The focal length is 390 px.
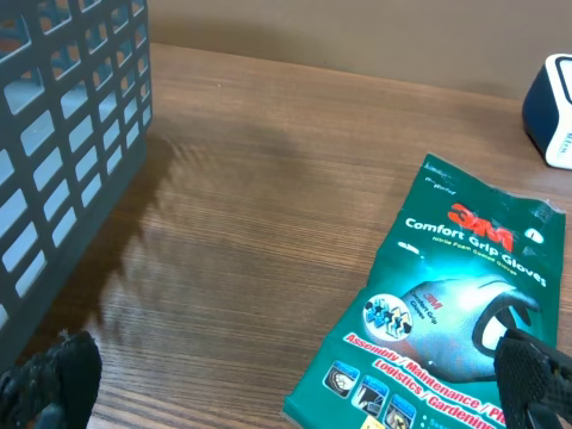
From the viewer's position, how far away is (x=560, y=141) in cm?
40.8

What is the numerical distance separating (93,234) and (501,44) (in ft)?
1.800

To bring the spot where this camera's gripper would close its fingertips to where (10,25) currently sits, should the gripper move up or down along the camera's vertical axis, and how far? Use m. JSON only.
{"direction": "up", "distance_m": 0.119}

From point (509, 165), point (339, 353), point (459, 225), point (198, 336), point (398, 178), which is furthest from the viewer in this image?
point (509, 165)

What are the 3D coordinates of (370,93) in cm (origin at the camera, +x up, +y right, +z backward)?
(16.7, 11.6, -53.0)

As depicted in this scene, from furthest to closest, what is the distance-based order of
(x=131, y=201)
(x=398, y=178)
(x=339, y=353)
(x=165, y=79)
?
(x=165, y=79), (x=398, y=178), (x=131, y=201), (x=339, y=353)

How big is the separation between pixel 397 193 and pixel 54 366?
13.33 inches

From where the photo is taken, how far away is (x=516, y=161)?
1.417ft

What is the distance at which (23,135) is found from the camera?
199mm

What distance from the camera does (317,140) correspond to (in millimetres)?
434

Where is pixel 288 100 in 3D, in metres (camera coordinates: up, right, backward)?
(0.146, 0.004, -0.498)

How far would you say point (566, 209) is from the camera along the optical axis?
374mm

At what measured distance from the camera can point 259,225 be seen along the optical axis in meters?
0.330

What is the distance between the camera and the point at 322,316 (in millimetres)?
269

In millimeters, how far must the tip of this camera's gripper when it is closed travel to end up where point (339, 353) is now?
140

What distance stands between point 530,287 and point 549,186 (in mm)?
184

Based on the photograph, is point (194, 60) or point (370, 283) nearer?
point (370, 283)

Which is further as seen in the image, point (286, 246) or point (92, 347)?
point (286, 246)

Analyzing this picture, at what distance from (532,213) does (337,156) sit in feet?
0.635

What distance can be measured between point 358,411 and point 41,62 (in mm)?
234

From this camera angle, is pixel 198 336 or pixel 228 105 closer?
pixel 198 336

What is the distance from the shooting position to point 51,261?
0.240 metres

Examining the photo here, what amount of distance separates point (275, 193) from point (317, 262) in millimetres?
88

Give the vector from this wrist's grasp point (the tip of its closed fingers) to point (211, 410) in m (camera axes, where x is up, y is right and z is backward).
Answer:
(-0.078, -0.045, -0.125)

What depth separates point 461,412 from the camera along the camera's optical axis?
0.205 m

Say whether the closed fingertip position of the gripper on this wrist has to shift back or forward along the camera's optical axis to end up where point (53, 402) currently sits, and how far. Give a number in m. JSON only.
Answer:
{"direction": "back", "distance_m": 0.017}

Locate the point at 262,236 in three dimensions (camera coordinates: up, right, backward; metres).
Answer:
(-0.018, -0.019, -0.321)
